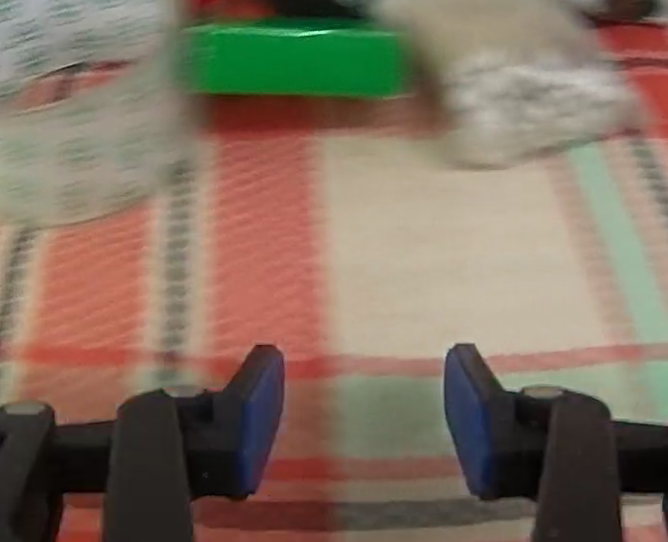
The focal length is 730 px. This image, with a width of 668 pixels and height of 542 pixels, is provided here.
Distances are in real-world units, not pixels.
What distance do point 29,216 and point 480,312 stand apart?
13.4cm

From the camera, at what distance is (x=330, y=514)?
161mm

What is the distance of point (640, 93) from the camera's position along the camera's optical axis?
244 mm

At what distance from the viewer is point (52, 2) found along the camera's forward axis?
0.748 ft

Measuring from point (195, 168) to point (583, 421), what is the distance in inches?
6.25

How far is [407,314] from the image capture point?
193mm

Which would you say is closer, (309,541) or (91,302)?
(309,541)

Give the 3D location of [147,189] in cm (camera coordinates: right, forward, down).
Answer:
(-5.6, 21.3, -2.4)

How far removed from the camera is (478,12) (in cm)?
22.1

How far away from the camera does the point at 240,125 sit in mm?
233

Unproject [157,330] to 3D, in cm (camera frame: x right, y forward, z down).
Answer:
(-4.7, 18.8, 1.6)

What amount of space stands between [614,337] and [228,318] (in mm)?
104

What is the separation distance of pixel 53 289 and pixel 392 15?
0.138 m

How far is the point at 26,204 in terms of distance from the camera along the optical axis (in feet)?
0.655

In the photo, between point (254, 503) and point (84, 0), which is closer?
point (254, 503)

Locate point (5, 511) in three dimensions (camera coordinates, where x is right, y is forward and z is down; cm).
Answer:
(-3.6, 7.1, 2.7)

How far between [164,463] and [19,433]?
0.072ft

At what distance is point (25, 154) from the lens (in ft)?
0.603

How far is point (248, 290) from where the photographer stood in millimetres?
197

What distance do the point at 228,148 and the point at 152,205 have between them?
3.2cm
